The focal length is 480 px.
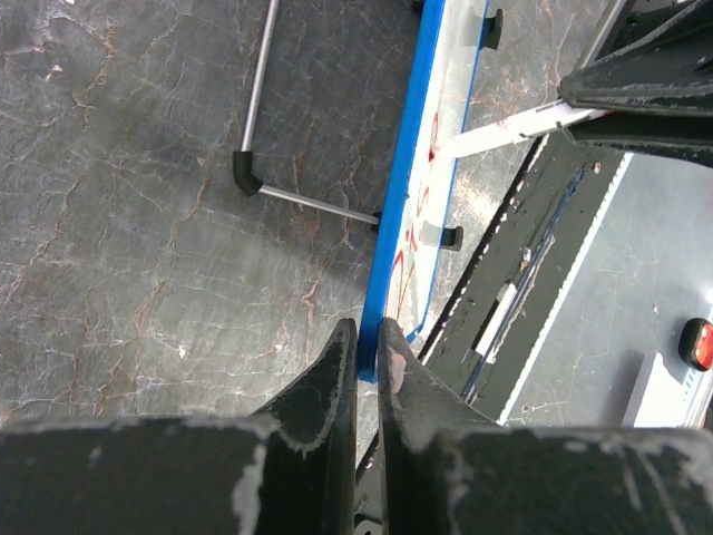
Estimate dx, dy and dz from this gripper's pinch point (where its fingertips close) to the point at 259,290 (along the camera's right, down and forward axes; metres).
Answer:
(-0.062, -0.005, 0.143)

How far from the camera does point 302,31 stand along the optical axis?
288 mm

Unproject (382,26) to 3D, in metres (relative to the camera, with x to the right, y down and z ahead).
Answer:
(0.017, -0.160, 0.317)

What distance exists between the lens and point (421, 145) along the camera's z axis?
5.70 inches

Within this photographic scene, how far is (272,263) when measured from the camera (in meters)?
0.295

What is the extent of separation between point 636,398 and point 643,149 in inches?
20.26

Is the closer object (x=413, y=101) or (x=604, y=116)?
(x=413, y=101)

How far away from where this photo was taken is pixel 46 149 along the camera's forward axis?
22.6cm

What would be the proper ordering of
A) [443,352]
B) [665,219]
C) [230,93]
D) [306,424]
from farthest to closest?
[665,219], [443,352], [230,93], [306,424]

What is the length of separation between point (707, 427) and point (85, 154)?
900mm

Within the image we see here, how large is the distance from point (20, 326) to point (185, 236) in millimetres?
86

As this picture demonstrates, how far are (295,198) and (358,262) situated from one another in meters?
0.064

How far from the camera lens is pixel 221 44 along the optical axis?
10.34 inches

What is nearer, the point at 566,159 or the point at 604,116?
the point at 604,116

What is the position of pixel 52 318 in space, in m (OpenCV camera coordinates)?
(-0.146, 0.024, 0.236)

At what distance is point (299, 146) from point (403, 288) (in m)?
0.150

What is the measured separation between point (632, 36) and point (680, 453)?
54.1 cm

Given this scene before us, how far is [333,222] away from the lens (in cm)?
31.5

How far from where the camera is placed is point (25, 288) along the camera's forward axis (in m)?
0.228

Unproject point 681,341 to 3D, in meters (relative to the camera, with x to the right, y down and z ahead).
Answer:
(0.439, 0.100, 0.629)

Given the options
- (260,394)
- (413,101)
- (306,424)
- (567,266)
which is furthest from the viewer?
(567,266)

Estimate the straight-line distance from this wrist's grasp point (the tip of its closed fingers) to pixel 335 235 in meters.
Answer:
0.173

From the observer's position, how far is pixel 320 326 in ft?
1.047

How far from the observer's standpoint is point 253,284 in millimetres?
290

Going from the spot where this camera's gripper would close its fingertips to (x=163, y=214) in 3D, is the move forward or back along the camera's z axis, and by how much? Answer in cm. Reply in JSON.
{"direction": "forward", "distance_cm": 10.8}

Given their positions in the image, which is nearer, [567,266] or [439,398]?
[439,398]

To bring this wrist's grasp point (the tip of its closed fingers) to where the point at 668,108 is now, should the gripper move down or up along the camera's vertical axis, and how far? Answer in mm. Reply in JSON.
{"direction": "up", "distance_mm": 67}
